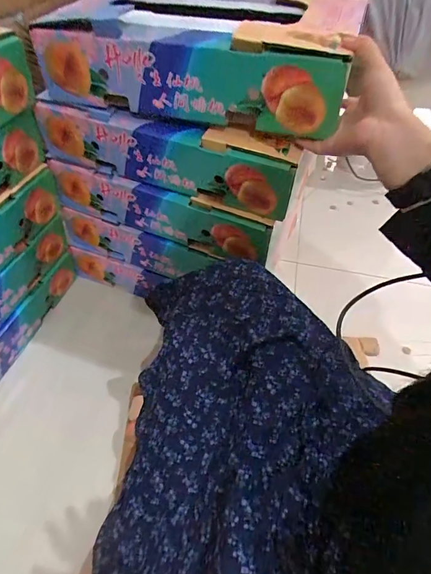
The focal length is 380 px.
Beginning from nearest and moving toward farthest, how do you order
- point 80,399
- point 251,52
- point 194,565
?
point 194,565 < point 251,52 < point 80,399

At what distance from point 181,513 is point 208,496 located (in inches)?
1.77

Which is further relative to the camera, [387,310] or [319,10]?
[387,310]

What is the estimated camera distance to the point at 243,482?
0.358 meters

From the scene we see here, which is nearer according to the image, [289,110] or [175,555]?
[175,555]

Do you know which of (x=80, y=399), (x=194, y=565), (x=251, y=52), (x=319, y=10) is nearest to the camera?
(x=194, y=565)

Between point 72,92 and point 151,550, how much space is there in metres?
0.578

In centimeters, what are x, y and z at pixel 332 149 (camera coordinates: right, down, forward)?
(13.8, -16.2, 45.6)

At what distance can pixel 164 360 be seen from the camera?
1.610 feet

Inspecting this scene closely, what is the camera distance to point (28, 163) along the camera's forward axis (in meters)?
0.582

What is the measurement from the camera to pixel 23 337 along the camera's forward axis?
27.08 inches

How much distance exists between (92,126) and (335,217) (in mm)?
700

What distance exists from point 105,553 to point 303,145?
539 millimetres

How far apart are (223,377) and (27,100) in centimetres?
46.9

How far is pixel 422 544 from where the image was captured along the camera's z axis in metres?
0.336

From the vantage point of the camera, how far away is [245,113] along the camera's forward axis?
0.473 m

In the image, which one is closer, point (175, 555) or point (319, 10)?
point (175, 555)

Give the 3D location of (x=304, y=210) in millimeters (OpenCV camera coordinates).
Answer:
(235, -200, 1016)

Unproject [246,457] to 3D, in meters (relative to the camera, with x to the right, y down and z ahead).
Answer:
(0.029, 0.164, 0.370)

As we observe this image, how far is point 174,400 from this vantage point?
0.463 meters

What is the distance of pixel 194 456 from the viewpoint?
0.447 metres

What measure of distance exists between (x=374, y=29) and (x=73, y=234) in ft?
2.454

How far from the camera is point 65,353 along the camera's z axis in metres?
0.696
